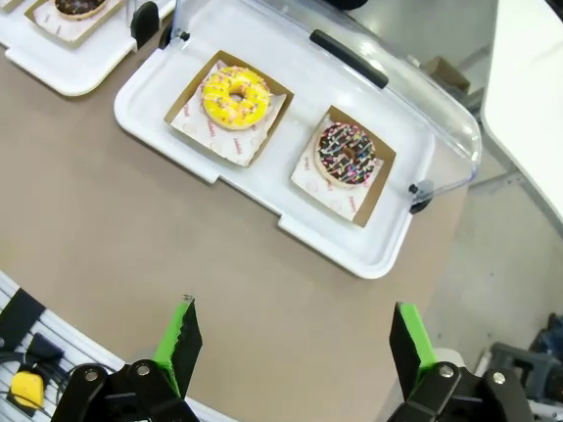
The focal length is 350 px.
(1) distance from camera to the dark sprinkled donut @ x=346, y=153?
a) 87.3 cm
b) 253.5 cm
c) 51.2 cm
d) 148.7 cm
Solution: c
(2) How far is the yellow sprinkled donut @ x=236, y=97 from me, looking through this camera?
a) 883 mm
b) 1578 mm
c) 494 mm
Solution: c
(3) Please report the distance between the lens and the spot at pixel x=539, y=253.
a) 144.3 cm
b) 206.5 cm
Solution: b
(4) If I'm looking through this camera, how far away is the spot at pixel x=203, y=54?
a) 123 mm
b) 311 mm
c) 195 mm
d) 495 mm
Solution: d
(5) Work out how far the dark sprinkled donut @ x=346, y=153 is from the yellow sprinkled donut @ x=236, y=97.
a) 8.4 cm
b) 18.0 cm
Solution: b
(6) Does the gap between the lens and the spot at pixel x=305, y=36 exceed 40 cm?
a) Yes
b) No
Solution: b
